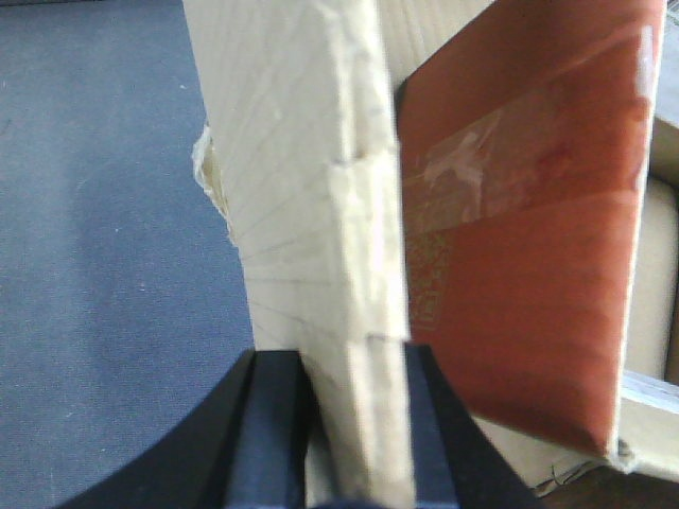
For the carton located at (298, 190) and pixel (542, 285), whose distance to the camera is larger? pixel (542, 285)
What is the distance between the camera and pixel (456, 197)? 20.2 centimeters
Which is farther away in this picture, pixel (663, 318) or pixel (465, 273)? pixel (663, 318)
Does pixel (547, 139) sit beyond the 40 centimeters mark from the camera? no
The carton located at (298, 190) is how far from pixel (542, 285)? 8.5 centimeters
If I drew a straight line from pixel (547, 139) to pixel (456, 197), how long would it be? 5.0 centimeters
Could you estimate how far pixel (253, 210) is from the camera? 15.2 centimeters
